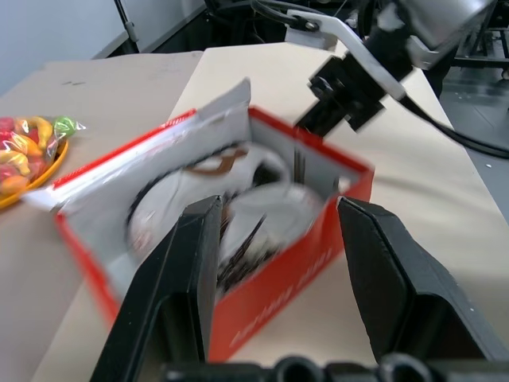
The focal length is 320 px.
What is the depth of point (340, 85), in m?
0.265
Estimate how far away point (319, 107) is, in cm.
28.5
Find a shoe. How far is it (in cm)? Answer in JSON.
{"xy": [244, 166], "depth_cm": 28.1}
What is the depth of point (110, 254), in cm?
27.4
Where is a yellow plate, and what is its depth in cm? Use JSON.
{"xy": [11, 199], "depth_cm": 36.3}
